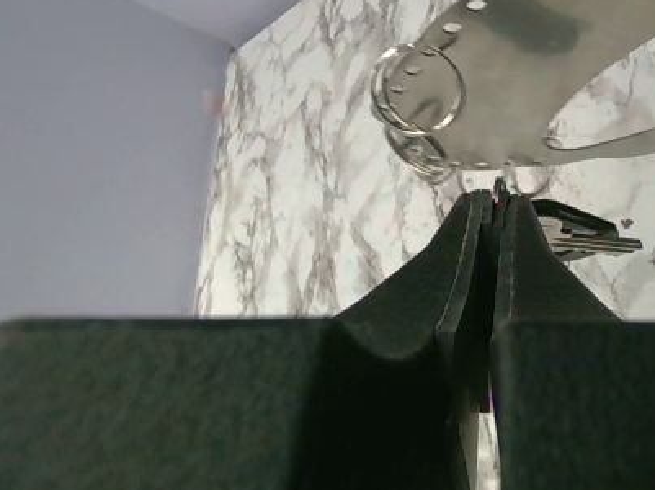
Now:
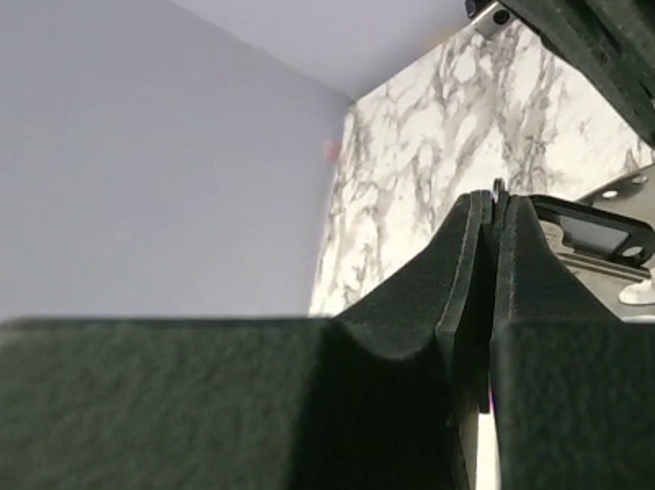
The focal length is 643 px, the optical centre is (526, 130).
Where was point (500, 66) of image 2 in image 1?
[388, 1]
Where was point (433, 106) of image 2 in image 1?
[320, 48]
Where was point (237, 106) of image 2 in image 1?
[97, 57]
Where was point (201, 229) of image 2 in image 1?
[63, 193]
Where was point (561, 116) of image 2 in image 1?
hidden
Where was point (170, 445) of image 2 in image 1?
on the gripper
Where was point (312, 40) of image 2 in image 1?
out of view
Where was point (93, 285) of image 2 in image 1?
out of view
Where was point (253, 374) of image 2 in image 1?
on the gripper
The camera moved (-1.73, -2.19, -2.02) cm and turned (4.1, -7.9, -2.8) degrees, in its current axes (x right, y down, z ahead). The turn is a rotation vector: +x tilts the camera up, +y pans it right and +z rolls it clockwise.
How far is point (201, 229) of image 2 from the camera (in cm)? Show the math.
Same point in image 1: (63, 193)
Lens distortion: too large to triangulate
Depth by eye ≈ 76.8 cm
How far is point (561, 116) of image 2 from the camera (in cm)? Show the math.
Same point in image 1: hidden, so can't triangulate
Depth by eye ≈ 64.6 cm
